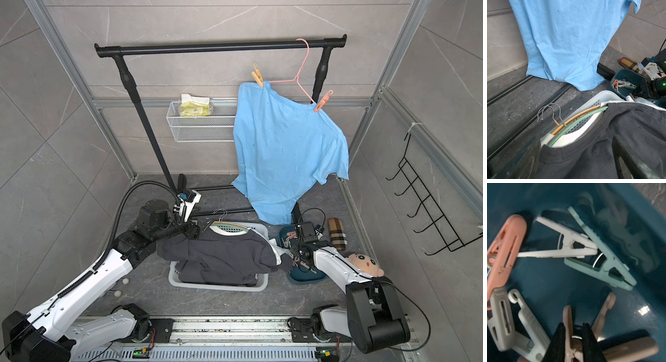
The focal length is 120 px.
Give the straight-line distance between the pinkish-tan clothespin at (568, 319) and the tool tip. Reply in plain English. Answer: Straight-line range from the fingertips to the pinkish-tan clothespin at (568, 319): 0.6 inches.
